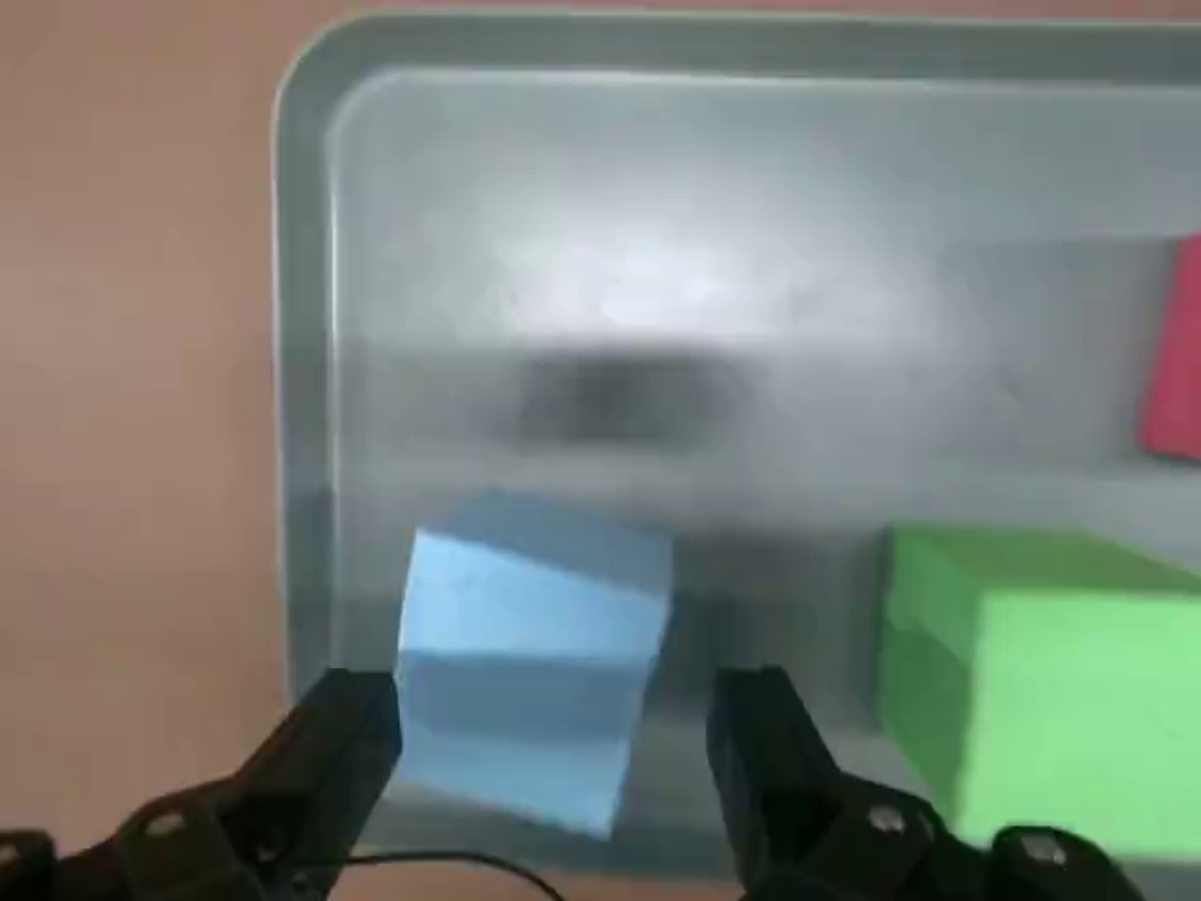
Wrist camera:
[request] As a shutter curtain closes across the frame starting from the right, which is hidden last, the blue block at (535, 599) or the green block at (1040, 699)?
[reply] the blue block
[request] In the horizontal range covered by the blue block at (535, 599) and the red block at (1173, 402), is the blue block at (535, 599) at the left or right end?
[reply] left
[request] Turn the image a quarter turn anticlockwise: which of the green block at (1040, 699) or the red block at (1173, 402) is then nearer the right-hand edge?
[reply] the green block
